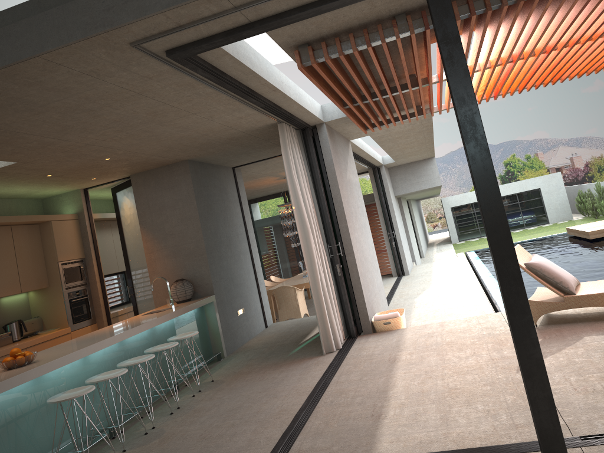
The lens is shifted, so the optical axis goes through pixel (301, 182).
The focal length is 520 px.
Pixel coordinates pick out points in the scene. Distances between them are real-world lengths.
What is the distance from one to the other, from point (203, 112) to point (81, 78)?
1730 mm

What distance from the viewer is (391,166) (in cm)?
1642

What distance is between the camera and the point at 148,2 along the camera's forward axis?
3093 millimetres

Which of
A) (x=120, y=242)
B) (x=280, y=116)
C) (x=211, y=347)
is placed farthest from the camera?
(x=120, y=242)

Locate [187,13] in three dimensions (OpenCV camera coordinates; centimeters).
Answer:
(-70, -103, 318)

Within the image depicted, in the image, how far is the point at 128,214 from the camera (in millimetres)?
8527

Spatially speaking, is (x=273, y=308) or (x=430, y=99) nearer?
(x=430, y=99)

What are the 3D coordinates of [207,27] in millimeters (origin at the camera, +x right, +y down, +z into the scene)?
(-624, -1024, 3438)

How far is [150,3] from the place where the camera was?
3090mm

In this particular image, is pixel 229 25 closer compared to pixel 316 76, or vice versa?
pixel 229 25

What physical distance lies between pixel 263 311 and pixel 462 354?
4.73 meters

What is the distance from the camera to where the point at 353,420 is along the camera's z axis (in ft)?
13.4

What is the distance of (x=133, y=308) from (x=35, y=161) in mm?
3588

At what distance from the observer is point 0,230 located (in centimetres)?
704

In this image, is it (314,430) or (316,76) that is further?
(316,76)

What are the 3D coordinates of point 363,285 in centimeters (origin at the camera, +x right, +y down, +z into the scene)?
(86, 143, 726)

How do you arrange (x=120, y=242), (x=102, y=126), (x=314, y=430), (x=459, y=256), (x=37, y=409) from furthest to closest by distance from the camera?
(x=459, y=256) → (x=120, y=242) → (x=102, y=126) → (x=37, y=409) → (x=314, y=430)

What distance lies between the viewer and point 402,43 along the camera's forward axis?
15.3 ft

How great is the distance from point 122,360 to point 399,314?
12.7 feet

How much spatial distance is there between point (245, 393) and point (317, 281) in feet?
5.31

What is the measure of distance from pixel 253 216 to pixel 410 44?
1284 centimetres

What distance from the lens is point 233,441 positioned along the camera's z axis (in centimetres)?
416

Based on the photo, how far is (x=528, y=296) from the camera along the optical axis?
341 inches
